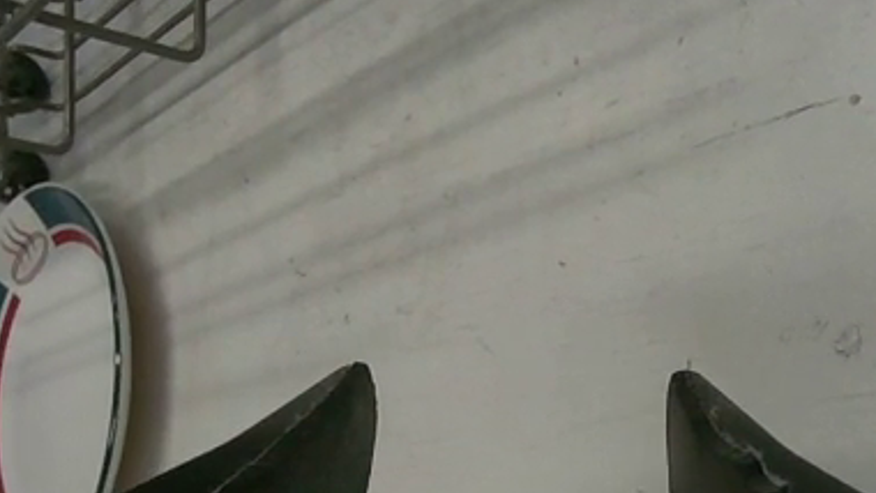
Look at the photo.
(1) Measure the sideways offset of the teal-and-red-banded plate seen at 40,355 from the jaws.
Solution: Left by 257 millimetres
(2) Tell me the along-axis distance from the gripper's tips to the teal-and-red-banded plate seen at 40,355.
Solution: 180 millimetres
